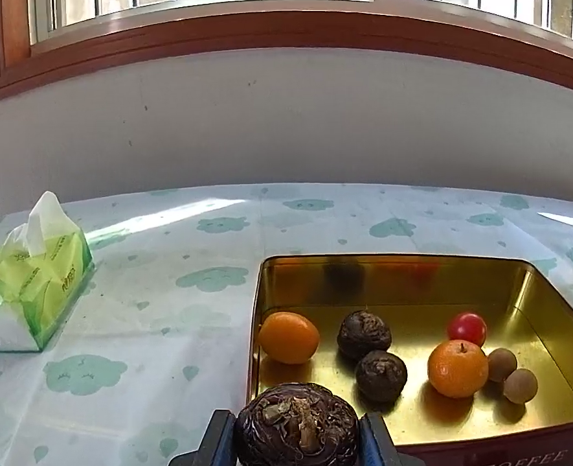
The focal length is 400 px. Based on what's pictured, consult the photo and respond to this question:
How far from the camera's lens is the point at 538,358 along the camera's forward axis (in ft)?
0.856

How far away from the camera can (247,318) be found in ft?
1.037

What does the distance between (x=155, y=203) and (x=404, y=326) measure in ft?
1.319

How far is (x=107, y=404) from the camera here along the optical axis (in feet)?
0.758

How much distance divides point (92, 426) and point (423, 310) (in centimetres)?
27.3

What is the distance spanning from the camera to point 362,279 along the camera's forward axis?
0.317 meters

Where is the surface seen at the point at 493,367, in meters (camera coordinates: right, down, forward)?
(0.143, 0.087, 0.237)

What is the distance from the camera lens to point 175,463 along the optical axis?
8.4cm

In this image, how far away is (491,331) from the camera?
11.59 inches

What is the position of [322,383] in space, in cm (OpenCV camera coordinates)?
(2.4, 9.9, 25.0)

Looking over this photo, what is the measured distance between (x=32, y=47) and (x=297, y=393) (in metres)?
0.944

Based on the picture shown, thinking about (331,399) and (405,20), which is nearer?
(331,399)

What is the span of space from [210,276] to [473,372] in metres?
0.254

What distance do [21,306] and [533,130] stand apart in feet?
2.777

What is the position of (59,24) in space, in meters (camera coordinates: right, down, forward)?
(-0.525, -0.526, 0.742)

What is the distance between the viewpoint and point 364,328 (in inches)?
10.40

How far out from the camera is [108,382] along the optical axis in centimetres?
25.0

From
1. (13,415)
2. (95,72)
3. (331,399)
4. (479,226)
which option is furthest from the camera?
(95,72)

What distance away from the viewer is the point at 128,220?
518 mm

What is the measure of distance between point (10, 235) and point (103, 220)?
0.216 m

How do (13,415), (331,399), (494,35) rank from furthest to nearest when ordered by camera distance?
(494,35) → (13,415) → (331,399)

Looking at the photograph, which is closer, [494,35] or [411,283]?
[411,283]

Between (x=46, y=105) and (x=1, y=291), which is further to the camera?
(x=46, y=105)
